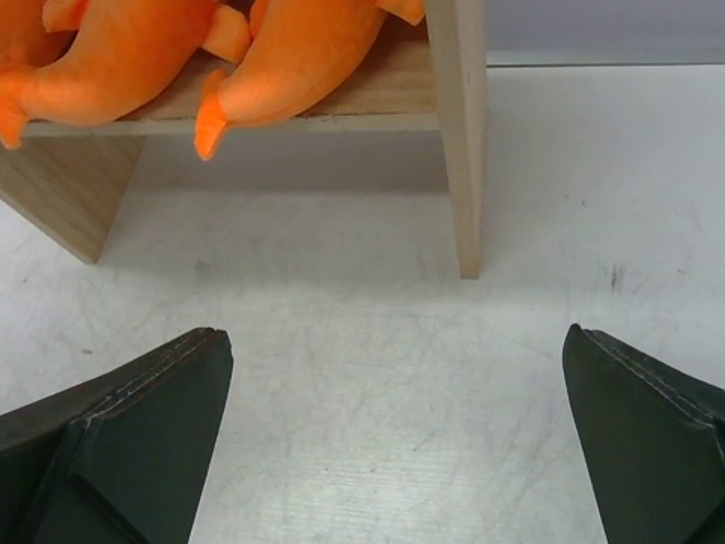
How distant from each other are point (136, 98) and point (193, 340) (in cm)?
28.6

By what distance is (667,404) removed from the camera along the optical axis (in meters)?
0.092

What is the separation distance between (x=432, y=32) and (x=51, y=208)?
16.56 inches

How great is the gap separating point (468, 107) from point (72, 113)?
0.237 m

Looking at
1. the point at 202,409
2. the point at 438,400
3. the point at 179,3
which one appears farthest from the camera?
the point at 438,400

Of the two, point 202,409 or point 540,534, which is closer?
point 202,409

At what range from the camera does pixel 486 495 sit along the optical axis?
17.30 inches

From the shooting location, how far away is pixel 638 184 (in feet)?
1.744

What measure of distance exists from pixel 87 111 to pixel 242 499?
0.307 meters

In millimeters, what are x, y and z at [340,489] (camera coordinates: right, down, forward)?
(-16, 169, 464)

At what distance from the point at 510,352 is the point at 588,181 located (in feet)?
0.613

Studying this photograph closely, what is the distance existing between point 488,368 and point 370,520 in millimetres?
149

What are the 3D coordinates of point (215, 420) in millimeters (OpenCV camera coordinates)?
(-35, 36, 145)

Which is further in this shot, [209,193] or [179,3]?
[209,193]

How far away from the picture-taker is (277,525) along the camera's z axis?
462 mm

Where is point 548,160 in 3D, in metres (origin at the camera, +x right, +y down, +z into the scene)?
(0.181, -0.109, 0.564)

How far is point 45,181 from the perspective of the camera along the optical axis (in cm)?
54.4

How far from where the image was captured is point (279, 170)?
0.624 metres

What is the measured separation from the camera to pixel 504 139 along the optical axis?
1.921 ft

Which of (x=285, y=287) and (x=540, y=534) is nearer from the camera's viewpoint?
(x=540, y=534)

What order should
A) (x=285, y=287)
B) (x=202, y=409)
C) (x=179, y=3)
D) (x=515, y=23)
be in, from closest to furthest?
(x=202, y=409) < (x=179, y=3) < (x=285, y=287) < (x=515, y=23)

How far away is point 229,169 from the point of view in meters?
0.638

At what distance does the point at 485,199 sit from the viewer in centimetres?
55.7
